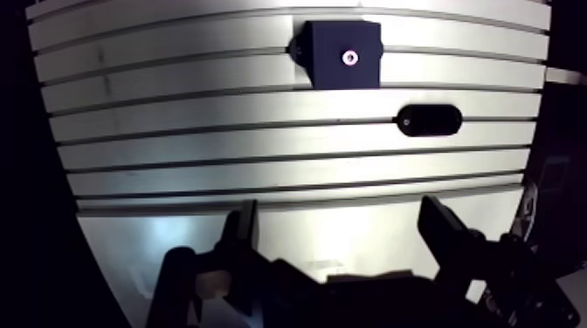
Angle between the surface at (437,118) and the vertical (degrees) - 46 degrees
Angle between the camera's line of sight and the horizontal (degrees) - 63 degrees
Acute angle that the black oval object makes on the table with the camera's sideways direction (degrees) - 3 degrees
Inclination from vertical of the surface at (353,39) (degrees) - 89 degrees
